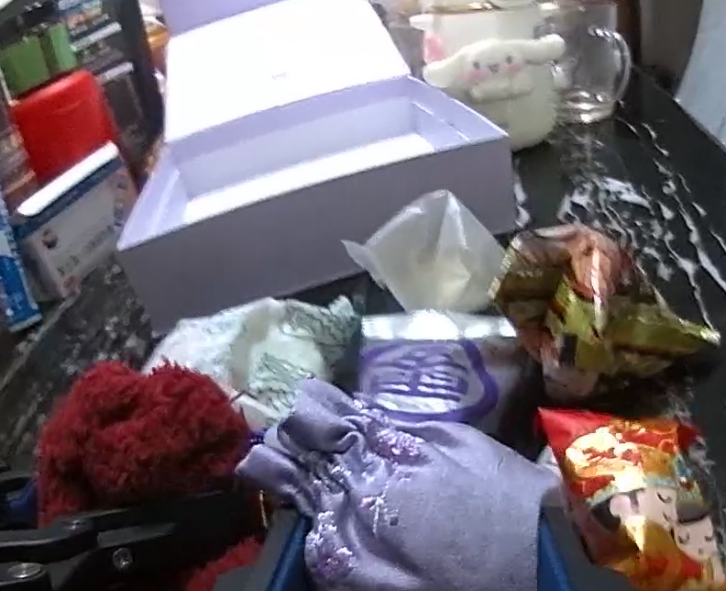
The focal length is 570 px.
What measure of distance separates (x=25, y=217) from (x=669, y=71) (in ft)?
12.21

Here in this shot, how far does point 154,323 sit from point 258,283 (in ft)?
0.21

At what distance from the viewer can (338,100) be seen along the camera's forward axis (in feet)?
1.56

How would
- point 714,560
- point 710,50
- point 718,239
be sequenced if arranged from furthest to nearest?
point 710,50 > point 718,239 > point 714,560

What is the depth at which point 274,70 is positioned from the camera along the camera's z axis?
0.50m

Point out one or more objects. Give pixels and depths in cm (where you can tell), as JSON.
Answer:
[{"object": "glass mug", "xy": [587, 56]}, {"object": "red snack packet", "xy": [655, 515], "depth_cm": 11.0}, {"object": "gold packet", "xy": [582, 304], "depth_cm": 15.5}, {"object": "lilac embroidered drawstring pouch", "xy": [417, 524], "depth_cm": 9.6}, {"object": "white plush-covered bottle", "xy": [500, 65], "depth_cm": 35.8}, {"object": "open lilac box", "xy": [325, 175]}]

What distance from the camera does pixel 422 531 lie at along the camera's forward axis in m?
0.10

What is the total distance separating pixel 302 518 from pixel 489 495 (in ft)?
0.12

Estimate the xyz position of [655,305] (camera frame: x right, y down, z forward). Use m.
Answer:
(0.106, 0.001, 0.187)

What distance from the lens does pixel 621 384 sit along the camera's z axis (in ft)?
0.61

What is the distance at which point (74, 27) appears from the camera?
502mm

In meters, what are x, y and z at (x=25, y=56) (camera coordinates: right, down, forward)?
(-0.299, -0.218, 0.402)

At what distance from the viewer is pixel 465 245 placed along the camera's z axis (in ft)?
0.67

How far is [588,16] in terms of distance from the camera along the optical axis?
400mm

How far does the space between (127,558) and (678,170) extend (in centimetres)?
39.6

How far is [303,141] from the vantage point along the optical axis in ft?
1.60

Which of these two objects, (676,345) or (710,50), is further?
(710,50)

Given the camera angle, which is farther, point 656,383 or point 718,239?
point 718,239
